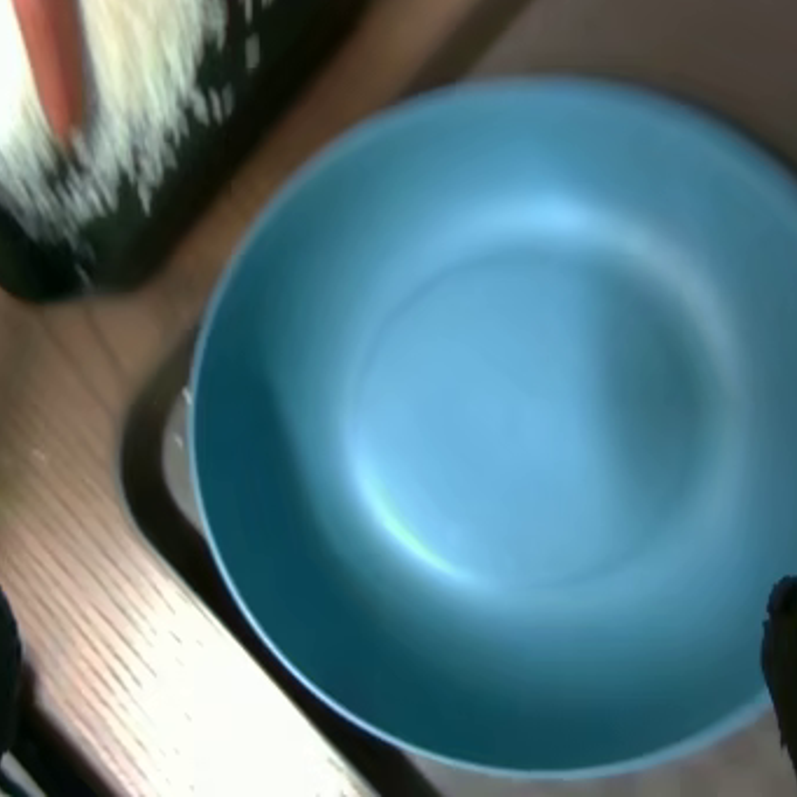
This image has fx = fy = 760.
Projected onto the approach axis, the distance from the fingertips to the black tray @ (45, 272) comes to 9 in.
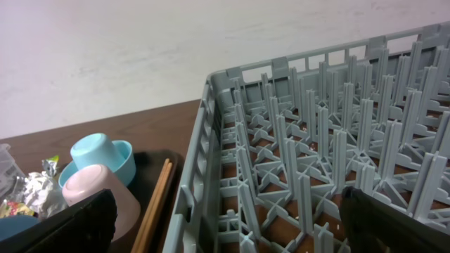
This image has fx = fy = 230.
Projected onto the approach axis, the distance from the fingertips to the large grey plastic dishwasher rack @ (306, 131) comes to 11 in.
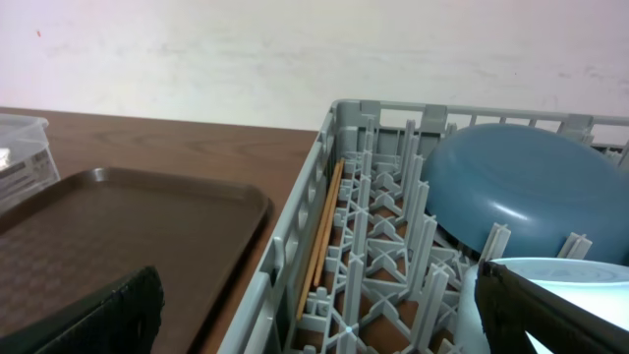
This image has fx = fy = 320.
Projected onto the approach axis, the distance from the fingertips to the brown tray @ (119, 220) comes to 10 in.
